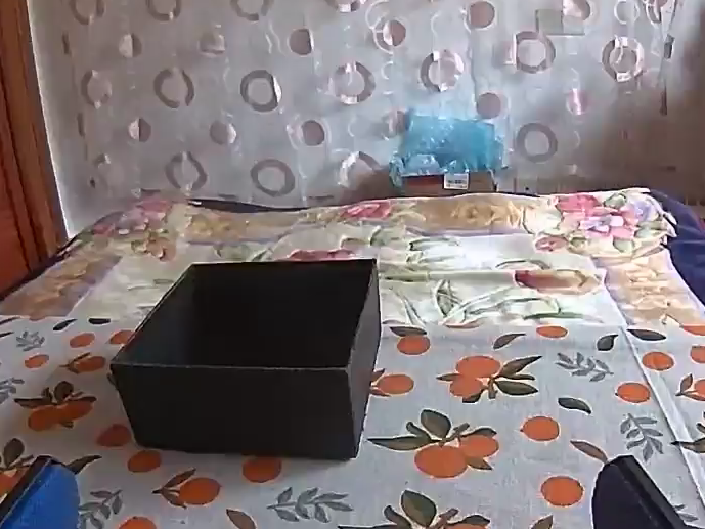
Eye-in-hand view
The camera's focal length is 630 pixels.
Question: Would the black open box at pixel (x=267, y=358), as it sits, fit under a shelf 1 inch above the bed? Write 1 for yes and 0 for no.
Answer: 0

